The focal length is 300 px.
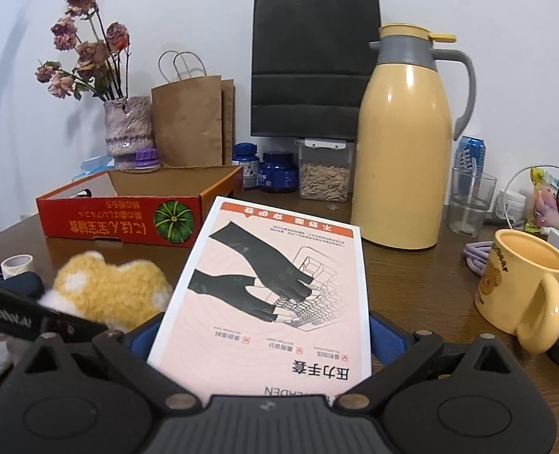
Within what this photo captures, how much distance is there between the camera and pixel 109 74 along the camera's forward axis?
22.86 inches

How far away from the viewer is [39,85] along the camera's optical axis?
2.503 ft

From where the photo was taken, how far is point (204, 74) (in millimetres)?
645

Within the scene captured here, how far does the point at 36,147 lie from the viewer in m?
0.86

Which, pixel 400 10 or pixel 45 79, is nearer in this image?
pixel 400 10

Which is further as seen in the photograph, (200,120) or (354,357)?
(200,120)

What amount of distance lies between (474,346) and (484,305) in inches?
8.67

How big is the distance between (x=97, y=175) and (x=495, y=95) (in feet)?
2.99

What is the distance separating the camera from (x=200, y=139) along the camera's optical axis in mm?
624

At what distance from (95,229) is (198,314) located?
1.179 ft

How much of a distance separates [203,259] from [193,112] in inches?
22.40

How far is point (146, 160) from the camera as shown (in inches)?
24.71

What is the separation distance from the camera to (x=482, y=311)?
0.24 meters

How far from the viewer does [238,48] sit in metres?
0.60

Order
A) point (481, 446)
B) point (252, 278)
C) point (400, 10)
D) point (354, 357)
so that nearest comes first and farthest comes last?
point (481, 446) < point (354, 357) < point (252, 278) < point (400, 10)

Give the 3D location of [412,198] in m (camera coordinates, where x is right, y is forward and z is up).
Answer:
(0.172, 0.354, 0.039)

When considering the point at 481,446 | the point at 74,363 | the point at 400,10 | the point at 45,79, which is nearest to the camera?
the point at 481,446

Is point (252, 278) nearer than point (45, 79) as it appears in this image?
Yes

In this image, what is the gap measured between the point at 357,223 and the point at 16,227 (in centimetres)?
69.3

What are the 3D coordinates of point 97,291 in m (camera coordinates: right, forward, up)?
(-0.119, 0.163, -0.041)

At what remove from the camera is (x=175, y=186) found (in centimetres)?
57.8

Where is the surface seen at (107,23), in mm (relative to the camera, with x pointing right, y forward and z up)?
(-515, 629, 639)

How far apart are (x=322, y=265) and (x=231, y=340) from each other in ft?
0.20
